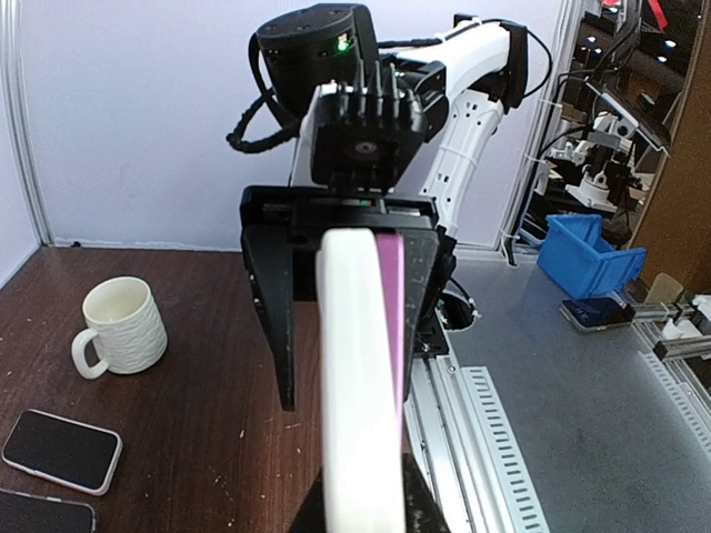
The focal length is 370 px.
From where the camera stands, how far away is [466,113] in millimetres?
430

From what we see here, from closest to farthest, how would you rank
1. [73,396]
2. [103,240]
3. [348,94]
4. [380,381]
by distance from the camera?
[380,381], [348,94], [73,396], [103,240]

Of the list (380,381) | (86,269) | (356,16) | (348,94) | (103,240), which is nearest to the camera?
(380,381)

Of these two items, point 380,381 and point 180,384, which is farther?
point 180,384

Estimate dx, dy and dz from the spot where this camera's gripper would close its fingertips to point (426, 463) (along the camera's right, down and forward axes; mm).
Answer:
(63, 145, 270)

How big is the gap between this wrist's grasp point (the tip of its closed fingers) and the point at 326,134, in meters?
0.101

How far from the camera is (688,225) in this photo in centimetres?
201.8

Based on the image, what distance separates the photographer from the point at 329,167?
0.132 metres

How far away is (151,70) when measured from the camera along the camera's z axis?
50.0 centimetres

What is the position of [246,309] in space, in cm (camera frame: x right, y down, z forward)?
(-17.5, 4.6, 52.9)

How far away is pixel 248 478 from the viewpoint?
12.73 inches

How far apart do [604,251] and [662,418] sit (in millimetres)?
459

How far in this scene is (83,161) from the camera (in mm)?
567

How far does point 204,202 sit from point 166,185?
8.5cm

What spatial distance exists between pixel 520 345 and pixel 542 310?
12.1 cm

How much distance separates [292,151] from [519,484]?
1.973ft

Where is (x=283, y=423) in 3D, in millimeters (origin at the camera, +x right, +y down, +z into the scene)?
(-90, 160, 384)

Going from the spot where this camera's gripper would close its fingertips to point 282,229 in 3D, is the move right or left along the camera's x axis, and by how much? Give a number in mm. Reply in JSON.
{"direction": "left", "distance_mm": 39}

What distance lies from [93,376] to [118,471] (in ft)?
0.414

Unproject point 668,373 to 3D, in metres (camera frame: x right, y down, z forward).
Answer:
(0.538, 0.170, 0.500)

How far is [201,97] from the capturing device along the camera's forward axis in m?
0.543

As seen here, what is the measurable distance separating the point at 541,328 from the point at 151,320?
0.578m

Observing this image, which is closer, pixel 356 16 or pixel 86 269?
pixel 356 16

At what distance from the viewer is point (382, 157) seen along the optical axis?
0.125m

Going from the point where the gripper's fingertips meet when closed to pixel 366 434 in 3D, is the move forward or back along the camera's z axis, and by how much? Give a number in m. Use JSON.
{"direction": "back", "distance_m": 0.034}

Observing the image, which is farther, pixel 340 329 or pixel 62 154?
pixel 62 154

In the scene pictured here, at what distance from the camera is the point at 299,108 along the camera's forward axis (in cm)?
19.9
